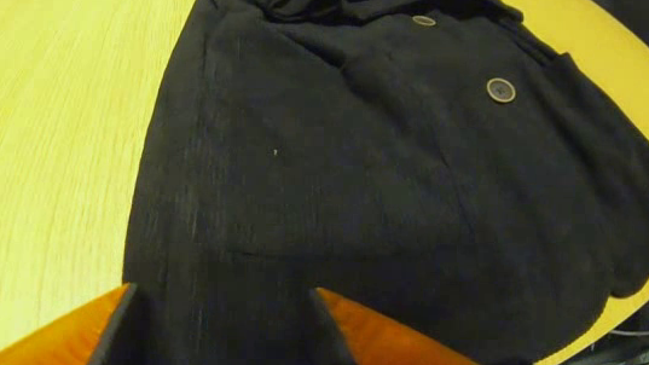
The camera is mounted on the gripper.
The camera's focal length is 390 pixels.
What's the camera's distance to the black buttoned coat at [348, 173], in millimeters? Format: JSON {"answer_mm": 191}
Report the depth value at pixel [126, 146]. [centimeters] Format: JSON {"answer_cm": 17.7}
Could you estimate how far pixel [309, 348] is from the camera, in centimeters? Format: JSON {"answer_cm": 13.1}
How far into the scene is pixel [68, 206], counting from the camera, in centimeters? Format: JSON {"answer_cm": 14.9}
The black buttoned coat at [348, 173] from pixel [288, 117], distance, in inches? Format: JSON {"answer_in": 2.0}
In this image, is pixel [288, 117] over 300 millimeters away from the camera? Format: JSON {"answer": false}
